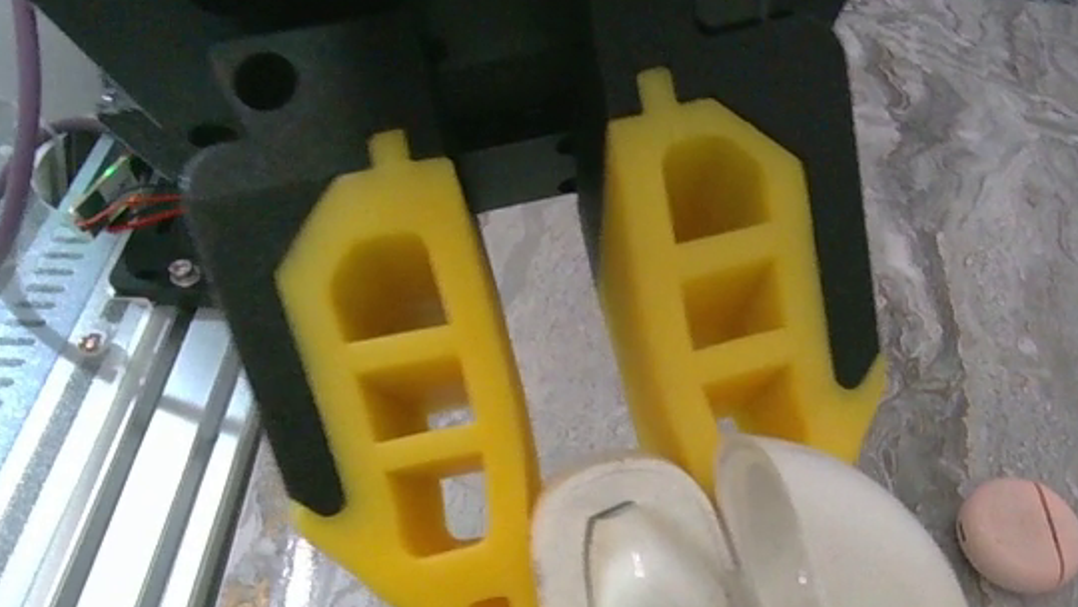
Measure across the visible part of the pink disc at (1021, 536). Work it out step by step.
Physical size ~ 4.8 cm
Opposite edges: (1021, 478), (1021, 594)
Size in pixels = 594 - 478 = 116 px
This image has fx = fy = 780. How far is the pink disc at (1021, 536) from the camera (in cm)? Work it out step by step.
Distance = focal length * physical size / size in pixels = 780 * 4.8 / 116 = 32.3 cm
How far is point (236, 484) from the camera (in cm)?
31.6
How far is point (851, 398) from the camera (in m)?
0.087
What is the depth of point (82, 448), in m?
0.318
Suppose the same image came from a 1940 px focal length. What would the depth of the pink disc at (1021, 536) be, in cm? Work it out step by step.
Distance = focal length * physical size / size in pixels = 1940 * 4.8 / 116 = 80.3 cm
